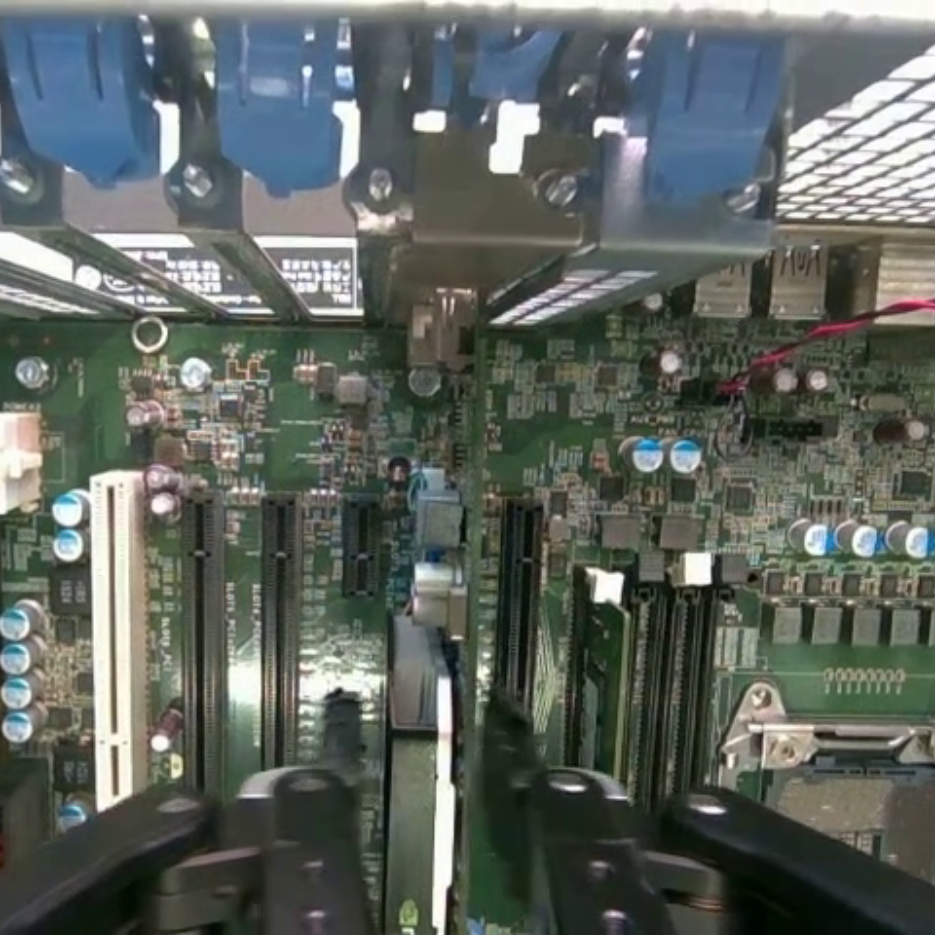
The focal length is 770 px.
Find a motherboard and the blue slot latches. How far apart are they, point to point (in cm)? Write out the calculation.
Motherboard: at (299, 388), depth ≈ 19.6 cm
Blue slot latches: at (242, 88), depth ≈ 7.1 cm
Gap across the image ≈ 1.5 cm
Depth gap = 19.6 - 7.1 = 12.5 cm
Total distance = √(gap across the image² + depth gap²) = √(1.5² + 12.5²) = 12.6 cm
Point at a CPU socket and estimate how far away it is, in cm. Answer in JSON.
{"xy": [867, 760], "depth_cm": 20.6}
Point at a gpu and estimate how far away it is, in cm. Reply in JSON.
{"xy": [423, 653], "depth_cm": 14.1}
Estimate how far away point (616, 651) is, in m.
0.176
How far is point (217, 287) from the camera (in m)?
0.150
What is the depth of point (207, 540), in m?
0.196
